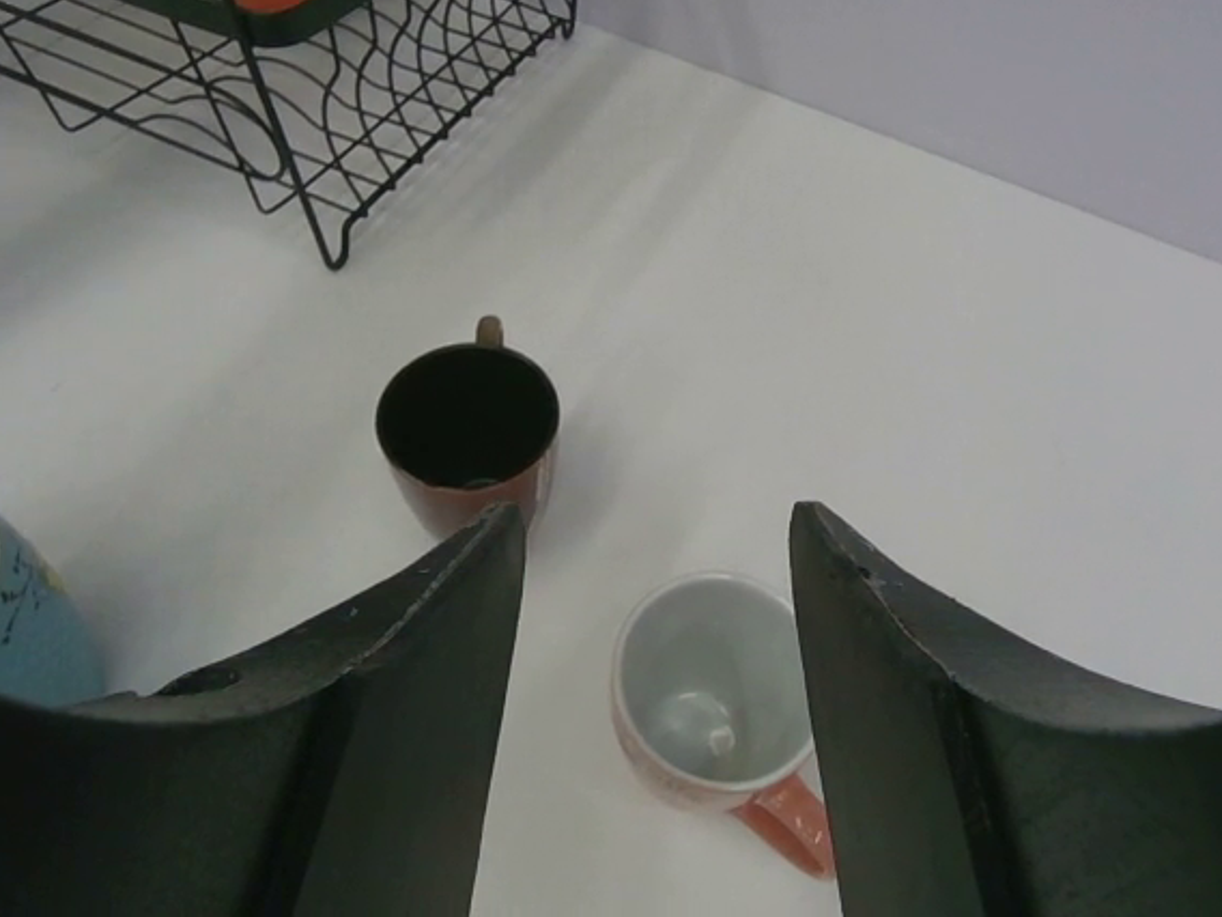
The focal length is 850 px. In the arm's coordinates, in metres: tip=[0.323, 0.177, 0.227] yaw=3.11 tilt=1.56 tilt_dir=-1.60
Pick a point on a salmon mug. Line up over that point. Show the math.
Salmon mug: at (708, 692)
Where the gripper would land: (617, 760)
Error right in the image ≈ 0.038 m
Error up in the image ≈ 0.046 m
Image right, in the arm's axes = (cos(yaw), sin(yaw)) = (cos(3.11), sin(3.11)) = (-1.000, 0.032)
Image up, in the arm's axes = (-sin(yaw), cos(yaw)) = (-0.032, -1.000)
Move = error right * image right + error up * image up = 0.038 * (-1.000, 0.032) + 0.046 * (-0.032, -1.000) = (-0.039, -0.045) m
Target = tip + move = (0.323, 0.177) + (-0.039, -0.045) = (0.284, 0.132) m
Length of the move = sqrt((-0.039)^2 + (-0.045)^2) = 0.060 m
Lined up already (within 0.02 m)? 0.060 >= 0.02, so no
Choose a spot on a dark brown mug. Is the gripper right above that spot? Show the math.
Dark brown mug: at (470, 412)
Where the gripper would land: (617, 760)
Error right in the image ≈ -0.065 m
Error up in the image ≈ 0.138 m
Image right, in the arm's axes = (cos(yaw), sin(yaw)) = (cos(3.11), sin(3.11)) = (-1.000, 0.032)
Image up, in the arm's axes = (-sin(yaw), cos(yaw)) = (-0.032, -1.000)
Move = error right * image right + error up * image up = -0.065 * (-1.000, 0.032) + 0.138 * (-0.032, -1.000) = (0.061, -0.140) m
Target = tip + move = (0.323, 0.177) + (0.061, -0.140) = (0.384, 0.037) m
Length of the move = sqrt(0.061^2 + (-0.140)^2) = 0.153 m
Lined up (within 0.02 m)? 0.153 >= 0.02, so no
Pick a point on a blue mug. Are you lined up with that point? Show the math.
Blue mug: at (44, 657)
Where the gripper would land: (617, 760)
Error right in the image ≈ -0.185 m
Error up in the image ≈ 0.028 m
Image right, in the arm's axes = (cos(yaw), sin(yaw)) = (cos(3.11), sin(3.11)) = (-1.000, 0.032)
Image up, in the arm's axes = (-sin(yaw), cos(yaw)) = (-0.032, -1.000)
Move = error right * image right + error up * image up = -0.185 * (-1.000, 0.032) + 0.028 * (-0.032, -1.000) = (0.184, -0.034) m
Target = tip + move = (0.323, 0.177) + (0.184, -0.034) = (0.507, 0.143) m
Length of the move = sqrt(0.184^2 + (-0.034)^2) = 0.187 m
Lined up (within 0.02 m)? 0.187 >= 0.02, so no
